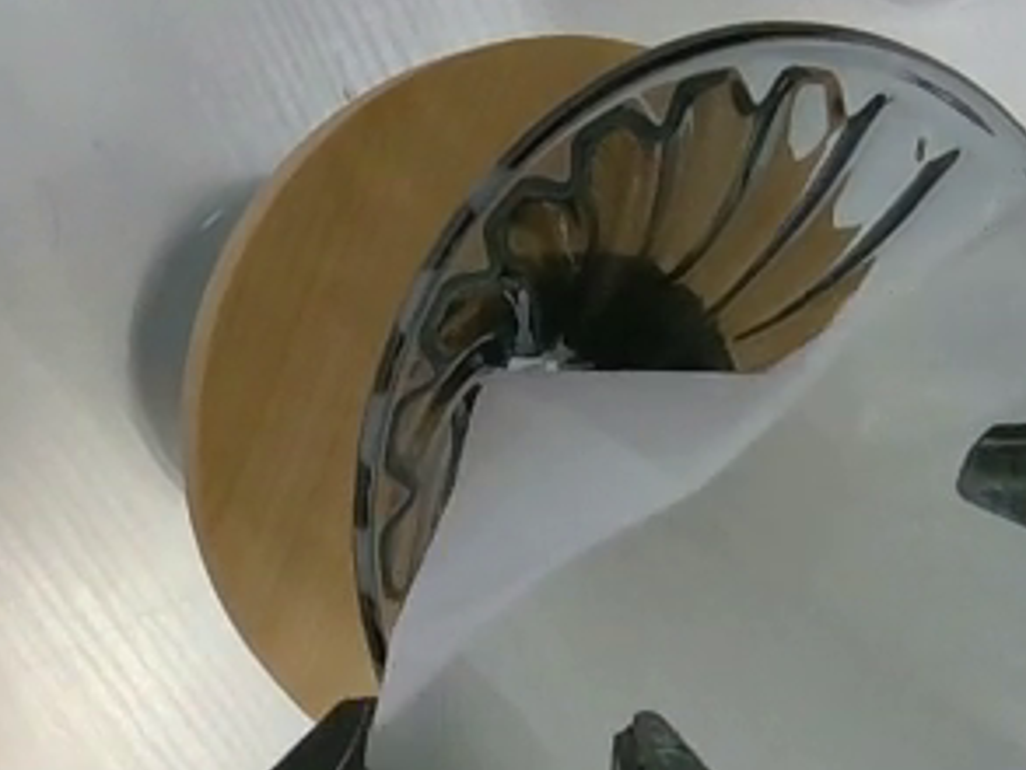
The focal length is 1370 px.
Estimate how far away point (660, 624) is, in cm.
14.4
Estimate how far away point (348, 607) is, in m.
0.21
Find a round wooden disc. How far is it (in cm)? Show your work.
Position in the image: (323, 253)
Endpoints: (235, 620), (469, 51)
Size in the image = √((469 − 235)² + (620 − 51)²) = 615 px
True size ≈ 9.0 cm
Distance = focal length × true size ÷ size in the image = 1370 × 9.0 ÷ 615 = 20.0 cm
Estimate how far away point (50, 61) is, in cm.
29.9
